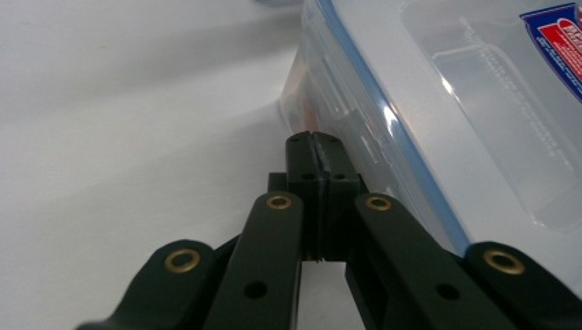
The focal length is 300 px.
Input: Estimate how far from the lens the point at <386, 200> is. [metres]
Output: Close to 0.080 metres.
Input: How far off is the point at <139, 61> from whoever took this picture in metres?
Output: 0.135 metres.
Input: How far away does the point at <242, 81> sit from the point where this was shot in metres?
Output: It's roughly 0.147 metres from the lens.
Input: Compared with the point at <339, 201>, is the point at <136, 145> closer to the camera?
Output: no
